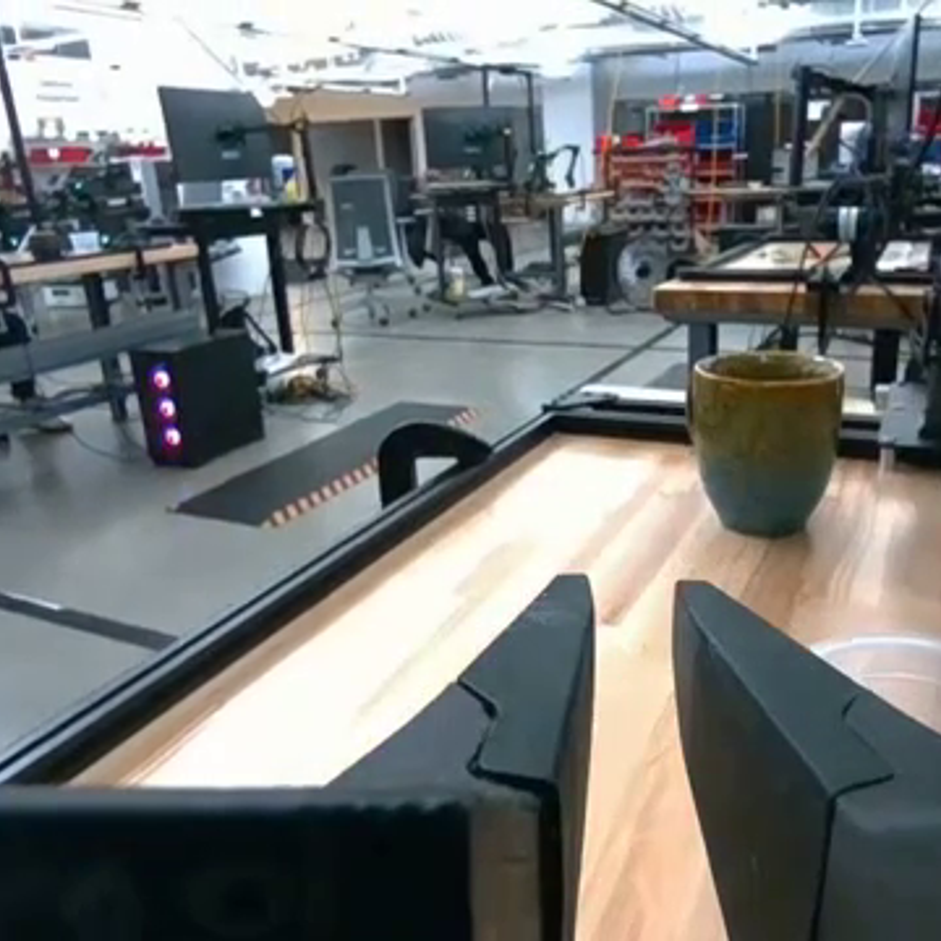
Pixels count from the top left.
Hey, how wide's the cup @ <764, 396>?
10.8 cm
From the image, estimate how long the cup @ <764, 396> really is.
15.3 cm
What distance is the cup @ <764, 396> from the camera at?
62.7 cm
